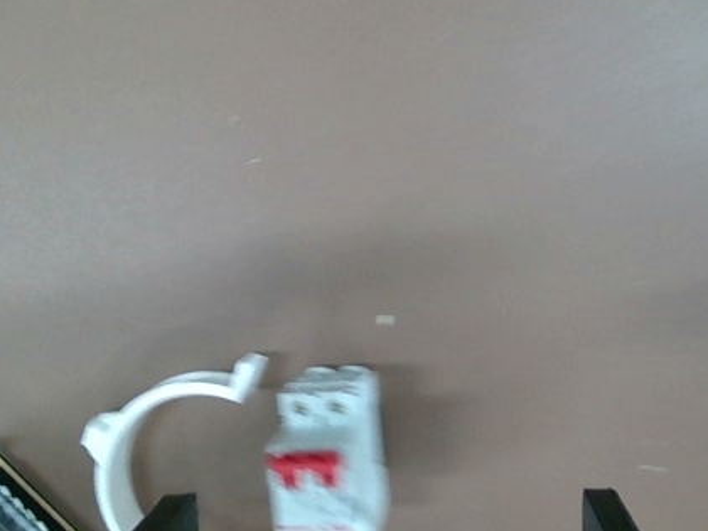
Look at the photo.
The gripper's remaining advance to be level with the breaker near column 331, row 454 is 116 millimetres.
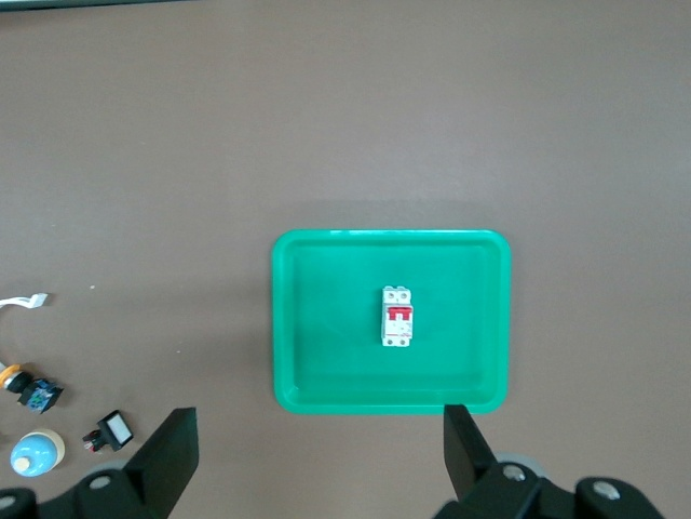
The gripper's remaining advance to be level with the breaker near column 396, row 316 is 380 millimetres.
